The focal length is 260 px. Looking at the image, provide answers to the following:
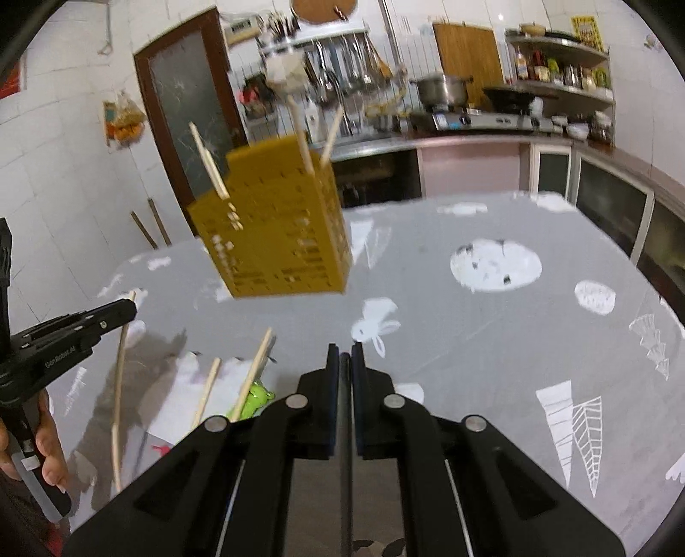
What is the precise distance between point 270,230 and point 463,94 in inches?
47.29

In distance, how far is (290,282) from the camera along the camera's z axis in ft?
0.943

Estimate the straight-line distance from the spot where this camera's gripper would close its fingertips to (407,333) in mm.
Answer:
105

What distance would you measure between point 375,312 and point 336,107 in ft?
4.497

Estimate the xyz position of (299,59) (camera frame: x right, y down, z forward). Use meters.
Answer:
(-0.223, -1.118, 0.969)

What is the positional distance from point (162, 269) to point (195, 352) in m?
0.294

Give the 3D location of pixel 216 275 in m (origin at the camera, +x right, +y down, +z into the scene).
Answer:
(-0.192, -0.008, 0.367)

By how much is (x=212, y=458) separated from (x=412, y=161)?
1.094m

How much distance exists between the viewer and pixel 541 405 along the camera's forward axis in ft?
0.437

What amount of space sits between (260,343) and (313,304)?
0.070 metres

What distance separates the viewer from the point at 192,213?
0.809ft

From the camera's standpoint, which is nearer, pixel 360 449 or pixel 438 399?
pixel 360 449

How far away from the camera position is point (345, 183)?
104.6 centimetres

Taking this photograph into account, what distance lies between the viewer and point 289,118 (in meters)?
1.267

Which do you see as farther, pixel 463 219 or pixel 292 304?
pixel 463 219

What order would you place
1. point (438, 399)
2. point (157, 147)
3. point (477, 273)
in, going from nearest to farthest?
point (438, 399) → point (477, 273) → point (157, 147)

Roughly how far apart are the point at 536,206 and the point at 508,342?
0.949ft

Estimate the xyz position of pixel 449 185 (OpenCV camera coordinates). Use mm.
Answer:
(460, -415, 1030)

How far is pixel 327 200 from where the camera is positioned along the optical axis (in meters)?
0.250

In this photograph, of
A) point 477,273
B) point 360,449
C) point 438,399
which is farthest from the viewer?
point 477,273

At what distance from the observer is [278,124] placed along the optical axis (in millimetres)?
1284

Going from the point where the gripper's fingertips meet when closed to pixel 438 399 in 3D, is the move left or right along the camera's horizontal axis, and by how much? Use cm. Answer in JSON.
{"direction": "right", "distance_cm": 6.7}

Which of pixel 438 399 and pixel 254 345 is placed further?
pixel 254 345

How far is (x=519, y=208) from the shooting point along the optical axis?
337 mm

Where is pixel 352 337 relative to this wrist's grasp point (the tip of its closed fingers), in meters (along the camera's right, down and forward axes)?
(0.007, 0.013, 0.100)

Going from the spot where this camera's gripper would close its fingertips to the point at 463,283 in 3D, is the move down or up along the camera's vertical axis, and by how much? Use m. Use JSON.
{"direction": "up", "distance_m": 0.034}

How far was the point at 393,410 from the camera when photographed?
0.241ft
